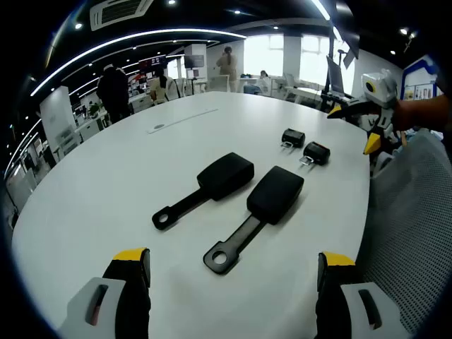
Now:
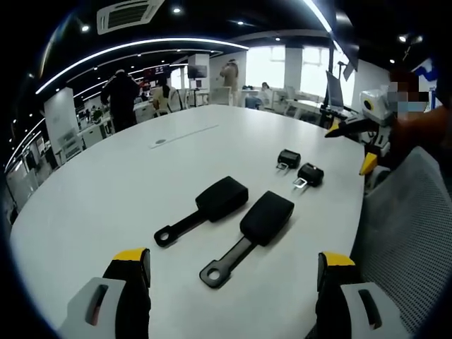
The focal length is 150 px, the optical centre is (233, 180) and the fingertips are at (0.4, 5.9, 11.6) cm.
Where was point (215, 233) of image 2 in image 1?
[218, 212]
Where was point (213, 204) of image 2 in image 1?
[216, 181]
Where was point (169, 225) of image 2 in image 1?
[168, 206]
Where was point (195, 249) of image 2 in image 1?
[198, 230]
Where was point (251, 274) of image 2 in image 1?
[261, 256]
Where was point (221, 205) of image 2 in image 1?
[225, 183]
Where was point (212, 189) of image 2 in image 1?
[214, 166]
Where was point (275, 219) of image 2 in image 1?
[284, 196]
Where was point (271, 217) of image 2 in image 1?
[280, 193]
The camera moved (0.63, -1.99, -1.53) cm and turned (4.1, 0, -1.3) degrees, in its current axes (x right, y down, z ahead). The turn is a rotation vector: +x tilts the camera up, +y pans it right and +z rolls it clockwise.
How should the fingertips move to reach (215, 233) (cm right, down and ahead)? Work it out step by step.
Same point in image 1: (218, 212)
Lens distortion: too large to triangulate
Depth by eye ≈ 19.9 cm
Right of the camera ≈ -2.5 cm
Down from the camera ≈ 7.4 cm
Offset = (right, down, depth) - fingertips = (-2.5, 7.4, 19.9) - (0.4, 5.9, 11.6) = (-2.9, 1.5, 8.3) cm
If I closed now, would that point be between the fingertips? no
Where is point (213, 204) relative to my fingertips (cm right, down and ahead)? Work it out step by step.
Same point in image 1: (216, 181)
Lens distortion: small
Without the rotation = (216, 181) rotated by (-4.1, 0, 1.3) degrees = (216, 191)
Parallax in y = 191 - 204 = -13 px
Pixels from centre = 191 - 180 = 11 px
Depth = (focal length · move down - pixels from centre · move ahead) / parallax = (150 · (-1.99) - 11 · (-1.53)) / (-13) = (-298.5 - (-16.83)) / (-13) = -281.67 / (-13) = 21.7 cm
Right of the camera = (x - centre x) · depth / focal length = (213 - 233) · 21.7 / 150 = -2.9 cm
Down from the camera = (y - centre y) · depth / focal length = (204 - 180) · 21.7 / 150 = 3.5 cm
Offset = (right, down, depth) - fingertips = (-2.9, 3.5, 21.7) - (0.4, 5.9, 11.6) = (-3.3, -2.4, 10.1) cm
If I closed now, would that point be between the fingertips? no
